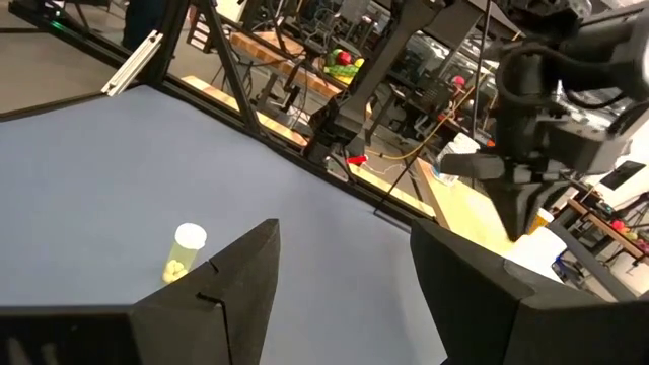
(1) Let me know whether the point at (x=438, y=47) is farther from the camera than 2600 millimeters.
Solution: yes
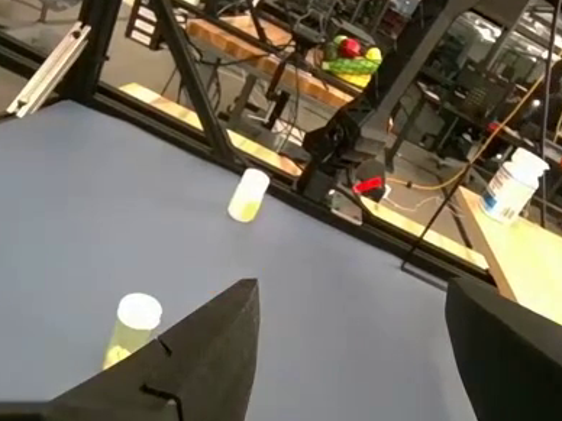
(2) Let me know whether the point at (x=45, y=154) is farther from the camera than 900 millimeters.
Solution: no
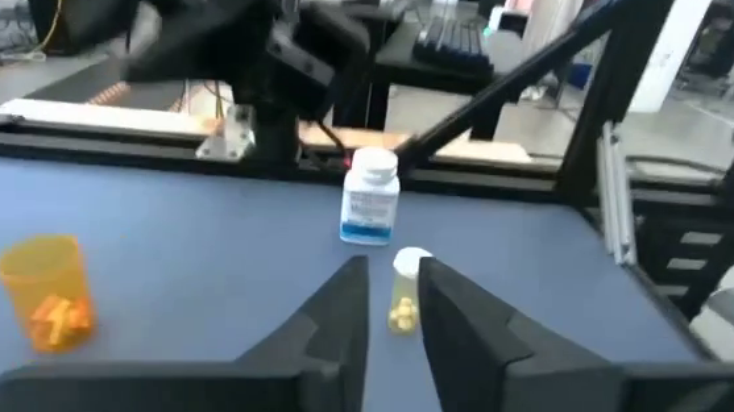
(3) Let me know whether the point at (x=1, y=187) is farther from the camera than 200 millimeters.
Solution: yes
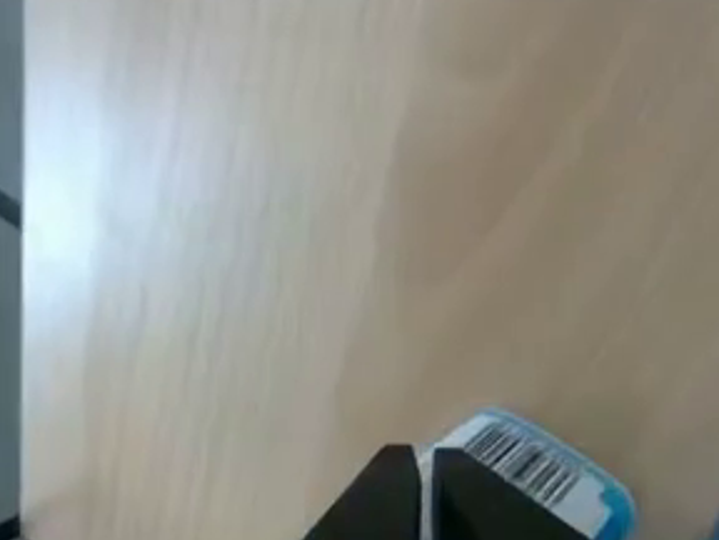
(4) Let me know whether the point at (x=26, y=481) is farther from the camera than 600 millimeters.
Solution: no
